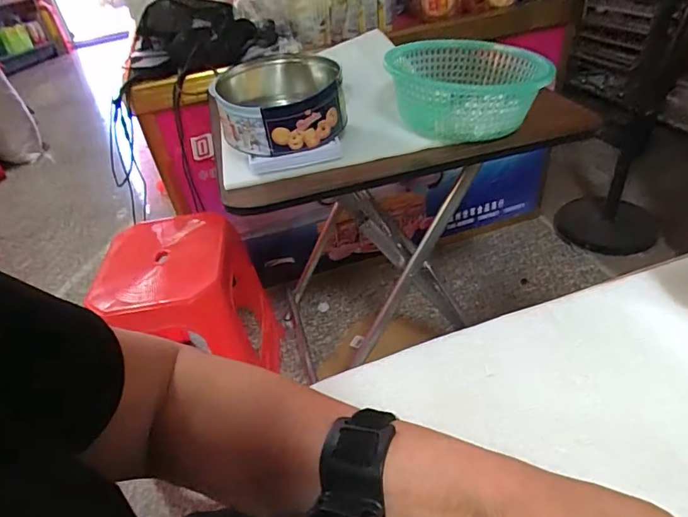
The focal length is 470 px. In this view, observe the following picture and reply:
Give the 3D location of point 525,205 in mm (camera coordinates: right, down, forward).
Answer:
(644, -186, 1665)

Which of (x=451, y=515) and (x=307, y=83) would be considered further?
(x=307, y=83)

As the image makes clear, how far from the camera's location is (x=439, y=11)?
1.277 m

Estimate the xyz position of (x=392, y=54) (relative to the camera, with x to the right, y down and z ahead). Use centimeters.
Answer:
(7.9, -33.0, 76.0)

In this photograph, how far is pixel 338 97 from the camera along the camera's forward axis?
0.695 m

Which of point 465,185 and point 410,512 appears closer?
point 410,512

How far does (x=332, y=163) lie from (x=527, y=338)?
42.6 centimetres

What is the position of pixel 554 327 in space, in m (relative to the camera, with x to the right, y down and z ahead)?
(0.154, 0.050, 0.342)

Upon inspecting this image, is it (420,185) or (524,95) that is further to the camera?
(420,185)

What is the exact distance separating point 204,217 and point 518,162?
103.4 cm

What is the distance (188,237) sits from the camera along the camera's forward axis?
3.529 feet

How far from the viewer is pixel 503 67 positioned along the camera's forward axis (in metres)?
0.797

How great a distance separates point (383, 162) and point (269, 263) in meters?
0.834

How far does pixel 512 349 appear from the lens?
33.9 centimetres

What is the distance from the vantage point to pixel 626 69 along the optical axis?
181.8cm

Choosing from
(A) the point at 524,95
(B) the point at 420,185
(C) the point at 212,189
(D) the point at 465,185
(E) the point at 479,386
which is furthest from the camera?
(B) the point at 420,185

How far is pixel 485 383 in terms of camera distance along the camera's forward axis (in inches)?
12.99

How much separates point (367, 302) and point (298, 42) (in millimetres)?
760

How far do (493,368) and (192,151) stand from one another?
1.080 meters

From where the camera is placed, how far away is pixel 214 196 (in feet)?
4.201

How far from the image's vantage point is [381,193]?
1.363m

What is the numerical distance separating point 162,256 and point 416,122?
615 mm

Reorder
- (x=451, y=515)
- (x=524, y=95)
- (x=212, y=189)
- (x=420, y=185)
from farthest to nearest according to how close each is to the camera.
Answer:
(x=420, y=185) → (x=212, y=189) → (x=524, y=95) → (x=451, y=515)
